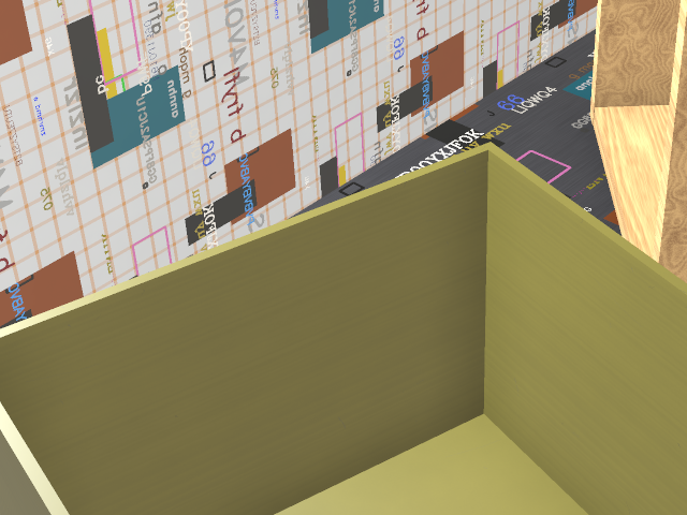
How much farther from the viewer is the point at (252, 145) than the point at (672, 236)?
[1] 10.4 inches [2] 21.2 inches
2
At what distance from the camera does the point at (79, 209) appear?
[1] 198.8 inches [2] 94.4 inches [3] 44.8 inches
3
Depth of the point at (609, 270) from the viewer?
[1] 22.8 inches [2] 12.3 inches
1
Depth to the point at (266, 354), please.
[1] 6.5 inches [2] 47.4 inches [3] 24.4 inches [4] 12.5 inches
3
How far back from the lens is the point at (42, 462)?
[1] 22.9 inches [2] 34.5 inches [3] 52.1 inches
1
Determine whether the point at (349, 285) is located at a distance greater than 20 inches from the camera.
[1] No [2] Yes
2
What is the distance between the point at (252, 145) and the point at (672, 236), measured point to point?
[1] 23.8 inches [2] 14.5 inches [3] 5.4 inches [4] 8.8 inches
1
